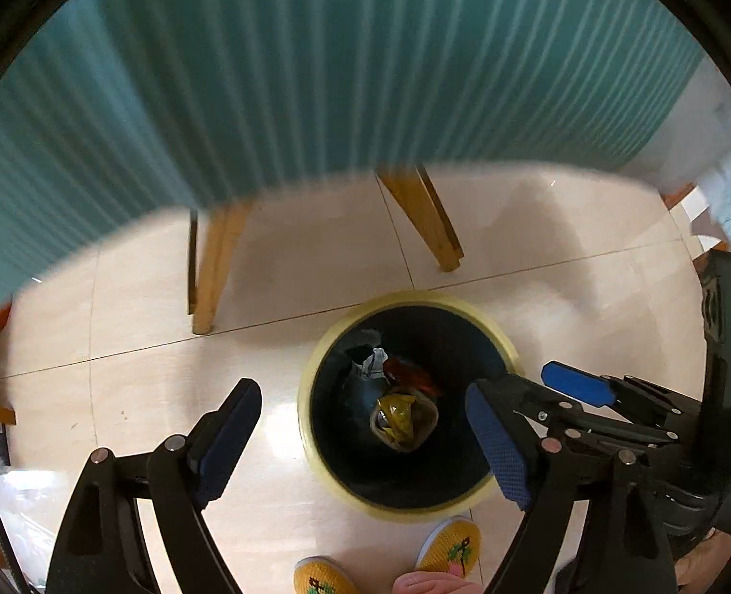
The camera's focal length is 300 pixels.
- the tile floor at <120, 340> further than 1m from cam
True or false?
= False.
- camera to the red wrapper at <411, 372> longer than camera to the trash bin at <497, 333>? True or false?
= True.
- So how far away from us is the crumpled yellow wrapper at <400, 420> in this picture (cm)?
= 38.8
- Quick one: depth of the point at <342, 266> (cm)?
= 56.3
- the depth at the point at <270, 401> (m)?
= 0.474
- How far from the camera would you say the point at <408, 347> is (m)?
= 0.441
